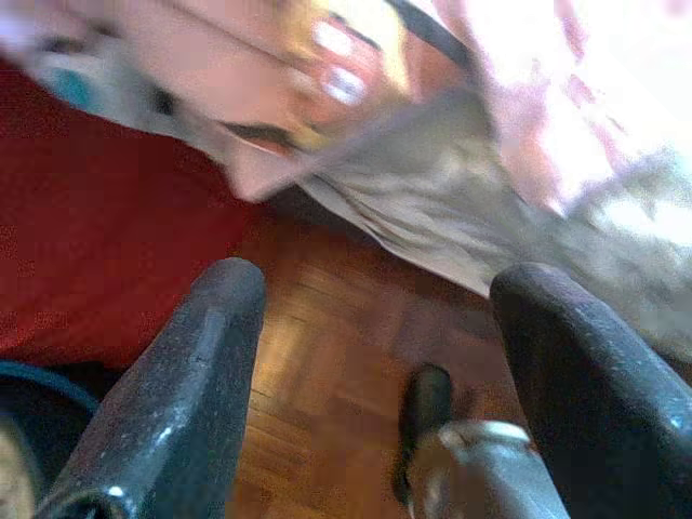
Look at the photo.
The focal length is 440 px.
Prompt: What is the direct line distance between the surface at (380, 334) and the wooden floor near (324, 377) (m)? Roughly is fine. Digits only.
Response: 0.11

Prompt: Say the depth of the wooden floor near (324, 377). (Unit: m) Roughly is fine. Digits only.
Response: 0.66

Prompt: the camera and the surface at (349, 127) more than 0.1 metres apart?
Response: yep

